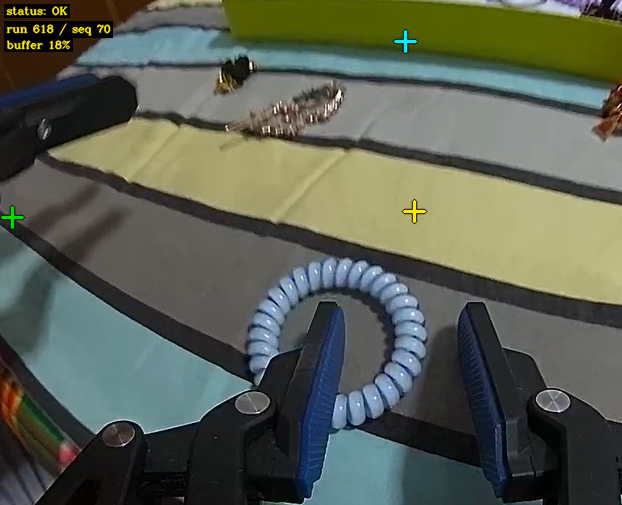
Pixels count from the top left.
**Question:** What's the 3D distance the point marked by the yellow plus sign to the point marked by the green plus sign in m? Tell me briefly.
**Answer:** ~0.230 m

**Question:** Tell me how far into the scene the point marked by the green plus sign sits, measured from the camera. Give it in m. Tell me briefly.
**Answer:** Around 0.229 m.

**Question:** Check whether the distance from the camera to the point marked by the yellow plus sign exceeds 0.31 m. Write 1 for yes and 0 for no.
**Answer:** 0

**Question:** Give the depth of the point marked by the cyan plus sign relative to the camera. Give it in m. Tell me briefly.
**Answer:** Depth: 0.220 m.

